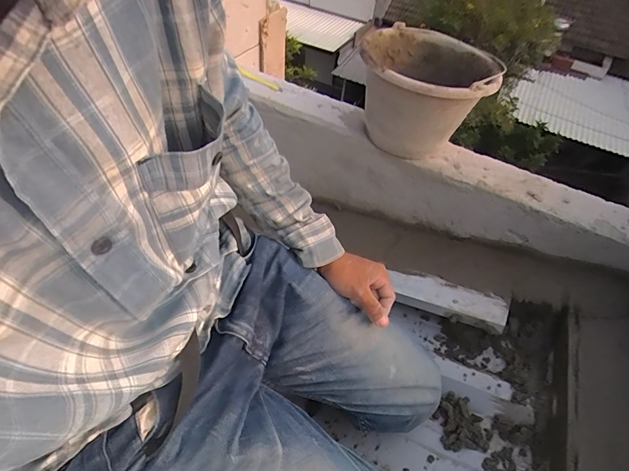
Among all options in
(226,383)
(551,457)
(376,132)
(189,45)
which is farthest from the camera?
(376,132)

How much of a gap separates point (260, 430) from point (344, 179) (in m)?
0.559

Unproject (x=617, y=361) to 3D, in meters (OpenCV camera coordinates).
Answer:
(0.469, 0.195, 0.570)

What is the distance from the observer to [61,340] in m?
0.244

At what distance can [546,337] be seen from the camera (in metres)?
0.657

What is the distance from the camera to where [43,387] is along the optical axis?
0.221 m

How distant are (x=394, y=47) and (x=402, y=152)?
0.217 m

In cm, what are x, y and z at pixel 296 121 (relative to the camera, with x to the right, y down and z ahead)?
(-3.9, -25.0, 80.3)

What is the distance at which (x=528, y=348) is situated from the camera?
2.148 ft

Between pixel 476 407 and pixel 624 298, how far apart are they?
31.8 centimetres

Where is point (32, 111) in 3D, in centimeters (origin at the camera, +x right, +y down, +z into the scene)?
(-13.1, -5.7, 17.0)

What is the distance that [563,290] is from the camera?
65.4 cm

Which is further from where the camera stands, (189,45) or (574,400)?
(574,400)

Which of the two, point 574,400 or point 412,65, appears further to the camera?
point 412,65

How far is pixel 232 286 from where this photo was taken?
42.1cm

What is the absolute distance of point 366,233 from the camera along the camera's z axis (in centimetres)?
85.3

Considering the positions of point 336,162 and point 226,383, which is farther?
point 336,162

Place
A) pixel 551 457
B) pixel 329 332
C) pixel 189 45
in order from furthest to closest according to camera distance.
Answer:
1. pixel 551 457
2. pixel 329 332
3. pixel 189 45

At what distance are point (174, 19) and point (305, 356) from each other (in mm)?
383

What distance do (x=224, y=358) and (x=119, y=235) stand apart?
0.645 feet

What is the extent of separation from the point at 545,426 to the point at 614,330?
202 mm

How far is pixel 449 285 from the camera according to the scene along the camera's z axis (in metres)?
0.698

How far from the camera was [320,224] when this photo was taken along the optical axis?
483 mm
